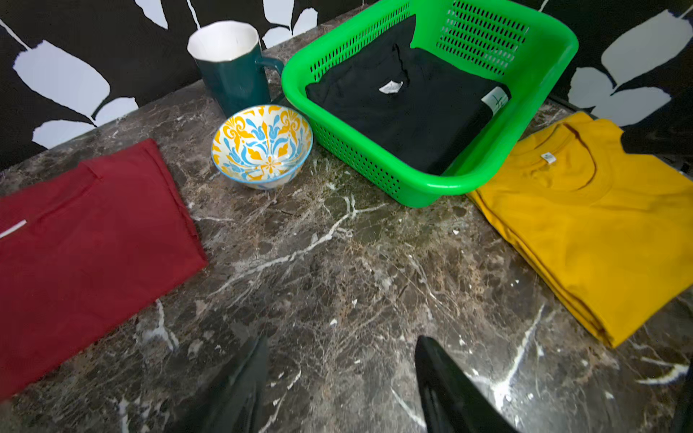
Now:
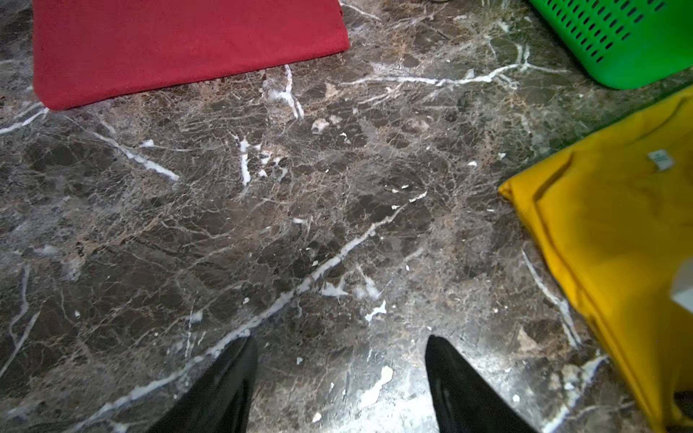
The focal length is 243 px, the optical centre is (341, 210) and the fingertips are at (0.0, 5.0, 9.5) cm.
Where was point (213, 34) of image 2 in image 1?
[76, 314]
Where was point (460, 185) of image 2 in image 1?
[327, 349]
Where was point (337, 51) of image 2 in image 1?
[198, 269]
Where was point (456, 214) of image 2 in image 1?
[329, 381]
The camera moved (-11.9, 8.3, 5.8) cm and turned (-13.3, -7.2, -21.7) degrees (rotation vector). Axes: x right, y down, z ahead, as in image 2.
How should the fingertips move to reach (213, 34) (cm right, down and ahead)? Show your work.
Match in image 1: (76, 314)
Lens distortion: small, but non-square pixels can throw off triangulation
Depth by eye ≈ 21.8 cm
Right of the camera ≈ -11.5 cm
Down from the camera ≈ -14.8 cm
From the fingertips = (right, down, depth) - fingertips = (-11.5, -14.8, 21.8) - (0.0, 5.0, 9.5) = (-11.5, -19.8, 12.3) cm
If I closed now, would that point be between the fingertips? no
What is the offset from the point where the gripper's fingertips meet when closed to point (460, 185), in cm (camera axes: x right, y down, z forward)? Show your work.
Match in image 1: (327, 349)
Lens distortion: small
Without the rotation = (327, 349) rotated by (13.3, 7.2, 21.7) degrees = (321, 274)
Shift in x = 321 - 460 = -139 px
Pixels from centre = 321 - 341 = -20 px
Depth = (focal length * move right - pixels from centre * move ahead) / shift = (243 * (-11.9) - (-20) * 5.8) / (-139) = (-2891.7 - (-116)) / (-139) = -2775.7 / (-139) = 20.0 cm
Right of the camera ≈ 9.8 cm
Down from the camera ≈ -1.9 cm
From the fingertips = (right, down, depth) - fingertips = (9.8, -1.9, 20.0) - (0.0, 5.0, 9.5) = (9.8, -6.9, 10.5) cm
If I closed now, would that point be between the fingertips? no
